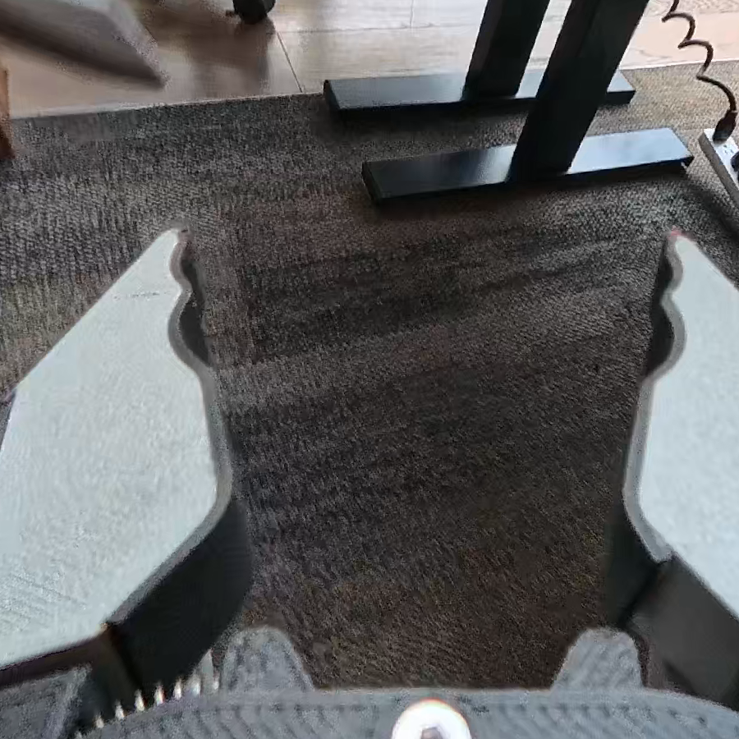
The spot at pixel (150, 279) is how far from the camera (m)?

0.113 meters

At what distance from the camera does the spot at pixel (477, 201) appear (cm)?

95.1 centimeters

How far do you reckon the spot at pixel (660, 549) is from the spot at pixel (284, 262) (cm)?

81.8 centimeters

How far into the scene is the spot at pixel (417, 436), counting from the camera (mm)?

759 millimeters

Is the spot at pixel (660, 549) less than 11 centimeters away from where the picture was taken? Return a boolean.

true

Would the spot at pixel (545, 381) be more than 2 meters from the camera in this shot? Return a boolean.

false

